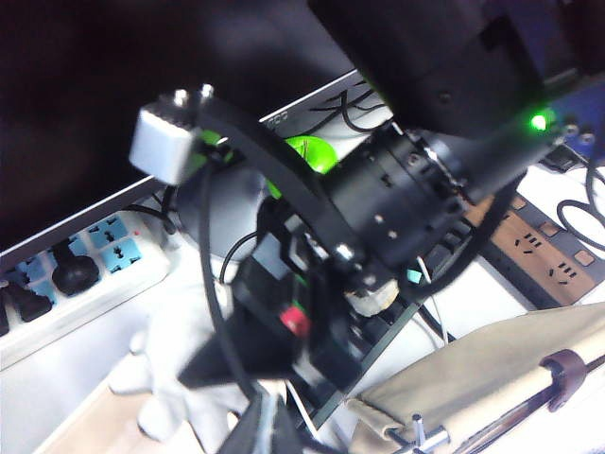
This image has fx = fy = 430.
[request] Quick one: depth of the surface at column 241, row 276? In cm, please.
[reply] The camera is 16.2 cm from the surface at column 241, row 276.
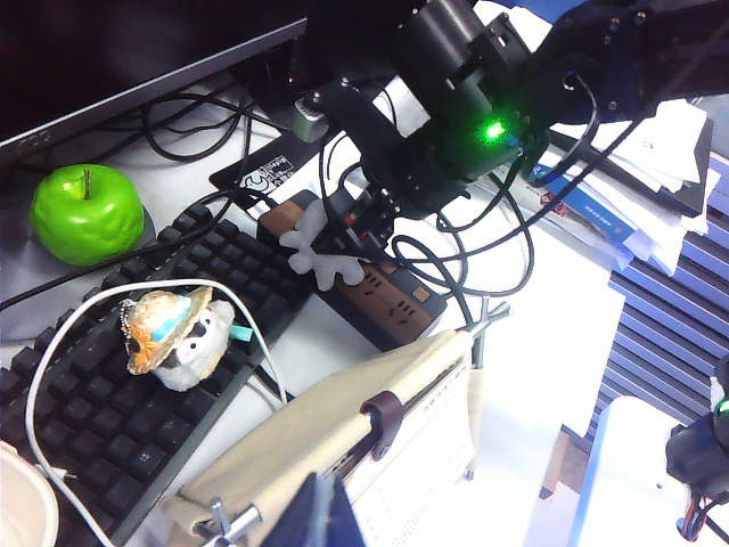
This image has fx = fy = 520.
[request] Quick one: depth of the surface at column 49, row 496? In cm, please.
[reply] The camera is 26.0 cm from the surface at column 49, row 496.
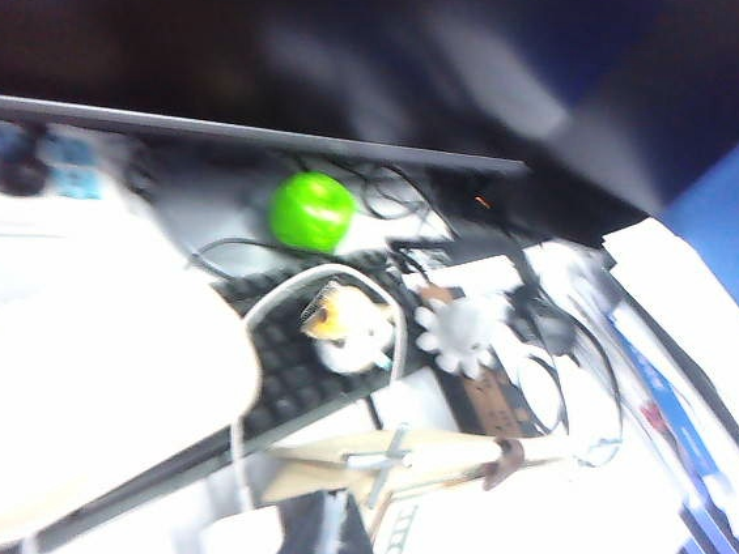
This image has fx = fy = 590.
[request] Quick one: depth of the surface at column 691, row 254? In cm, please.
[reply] The camera is 91.5 cm from the surface at column 691, row 254.
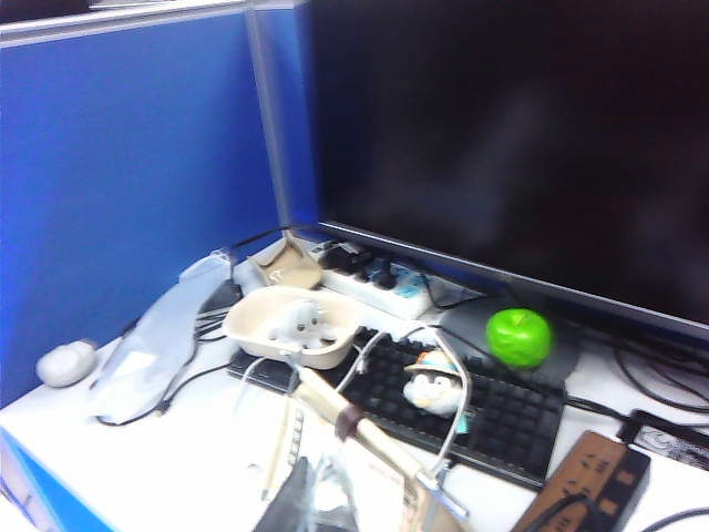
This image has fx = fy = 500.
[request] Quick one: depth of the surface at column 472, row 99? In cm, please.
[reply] The camera is 56.0 cm from the surface at column 472, row 99.
